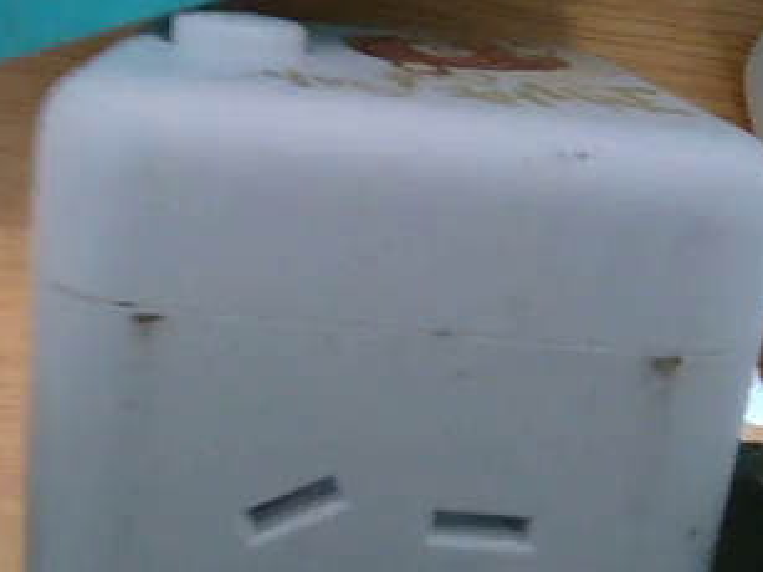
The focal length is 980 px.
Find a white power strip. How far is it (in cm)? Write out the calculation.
Pixel: (401, 312)
Endpoints: (35, 382), (744, 393)
Span in pixels = sqrt((744 - 35)^2 + (393 - 382)^2) = 709 px
Actual span ≈ 5.1 cm
Distance from the camera = focal length * actual span / span in pixels = 980 * 5.1 / 709 = 7.0 cm
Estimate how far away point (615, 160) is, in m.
0.065
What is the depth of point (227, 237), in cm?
6.6
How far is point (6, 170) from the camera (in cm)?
12.6
